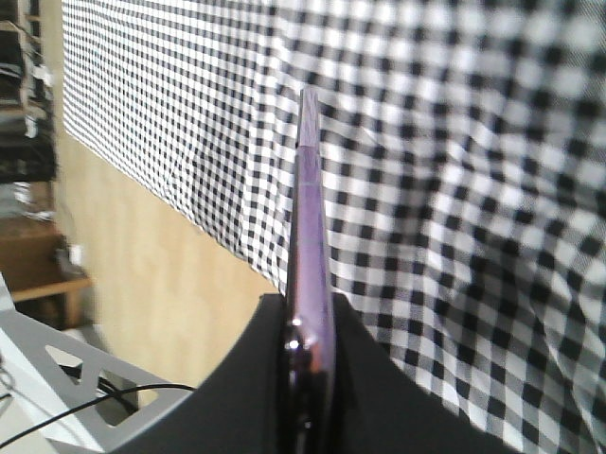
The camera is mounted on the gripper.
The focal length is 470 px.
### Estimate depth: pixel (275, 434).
approximately 7.6 cm

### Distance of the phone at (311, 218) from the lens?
approximately 13.0 cm

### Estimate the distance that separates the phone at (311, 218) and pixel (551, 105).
approximately 16.0 cm

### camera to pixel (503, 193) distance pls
approximately 27.6 cm

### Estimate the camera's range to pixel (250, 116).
approximately 56.1 cm

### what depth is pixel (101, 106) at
approximately 96.6 cm

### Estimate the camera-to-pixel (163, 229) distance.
approximately 204.6 cm

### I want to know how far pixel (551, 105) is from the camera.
approximately 22.8 cm

